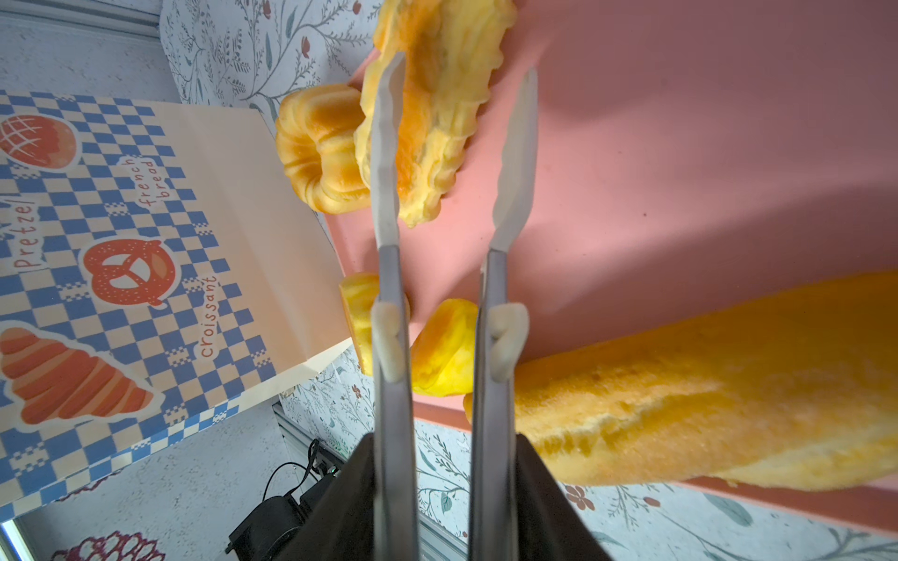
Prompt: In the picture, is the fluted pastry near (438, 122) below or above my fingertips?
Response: In the picture, the fluted pastry near (438, 122) is above the fingertips.

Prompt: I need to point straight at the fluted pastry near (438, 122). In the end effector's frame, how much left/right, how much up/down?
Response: Shift 0.2 centimeters left and 8.0 centimeters up.

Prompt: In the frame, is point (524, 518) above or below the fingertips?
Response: Point (524, 518) appears below the fingertips in the frame.

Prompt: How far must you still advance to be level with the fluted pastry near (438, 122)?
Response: 11.4 centimeters in the pointing direction.

